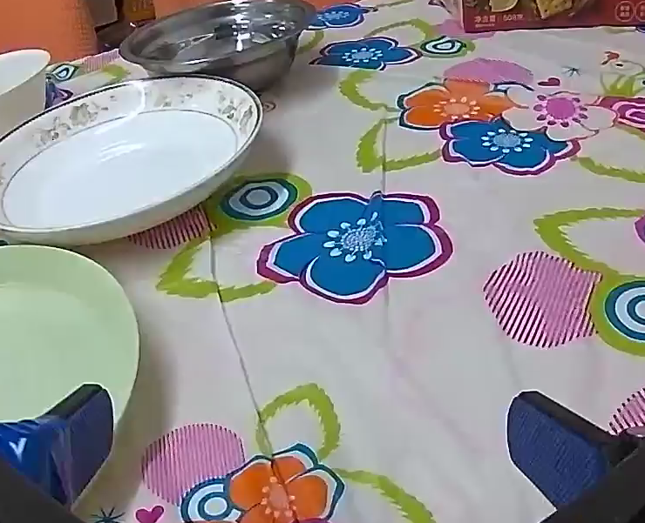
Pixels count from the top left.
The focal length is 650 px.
Tell me the distance from the viewpoint to the surface at <492, 124>.
[A] 38 cm
[B] 107 cm
[C] 64 cm
[A] 38 cm
depth of the surface at <627, 77>
[A] 23 cm
[B] 41 cm
[B] 41 cm
How far off is the surface at <370, 194> from whoever took this picture?
[A] 34 cm
[B] 55 cm
[A] 34 cm
Which of the surface at <600, 216> or the surface at <52, 460> is the shorter distance from the camera?
[A] the surface at <600, 216>
[B] the surface at <52, 460>
[B] the surface at <52, 460>
Compare the depth of the surface at <112, 56> and the surface at <222, 237>. Which is farther?
[A] the surface at <112, 56>
[B] the surface at <222, 237>
[A] the surface at <112, 56>
How much is the distance from the surface at <222, 237> to the surface at <600, 216>?
[A] 6 cm
[B] 19 cm
[C] 11 cm
[D] 32 cm
[B] 19 cm
Checking: how far is the surface at <52, 460> from the surface at <370, 194>?
[A] 26 cm
[B] 48 cm
[A] 26 cm
Please estimate how far the surface at <112, 56> lies from the surface at <492, 124>.
[A] 37 cm
[B] 53 cm
[A] 37 cm
